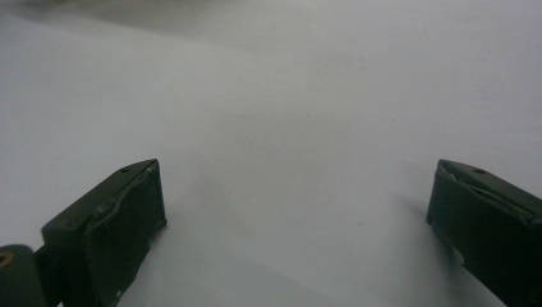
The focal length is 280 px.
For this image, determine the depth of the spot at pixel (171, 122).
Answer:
About 12.8 cm.
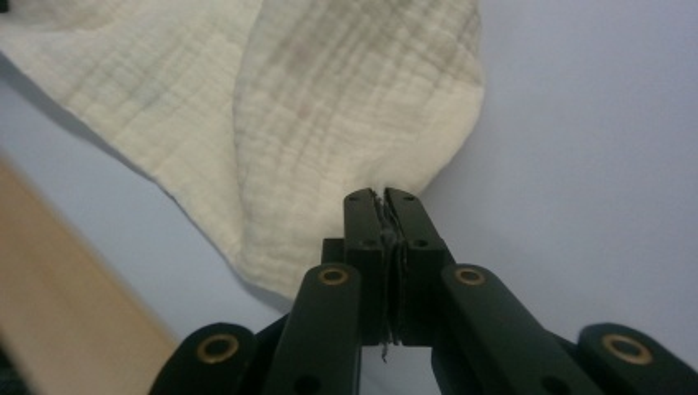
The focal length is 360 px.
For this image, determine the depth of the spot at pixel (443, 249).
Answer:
About 7.6 cm.
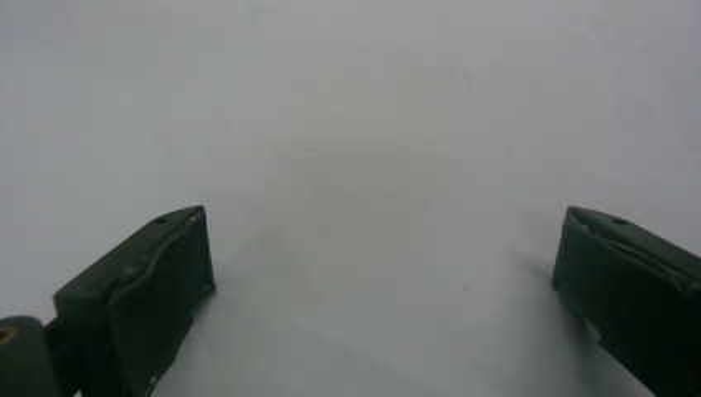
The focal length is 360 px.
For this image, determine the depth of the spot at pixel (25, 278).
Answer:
About 10.3 cm.
